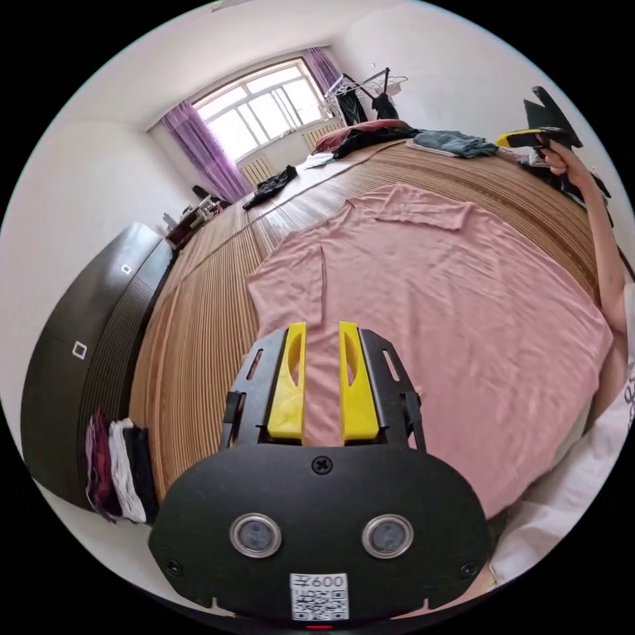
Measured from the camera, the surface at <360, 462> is 0.047 meters away.
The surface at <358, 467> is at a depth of 0.046 meters.
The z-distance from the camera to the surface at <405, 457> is 0.047 meters.
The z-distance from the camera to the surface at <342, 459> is 0.048 meters.
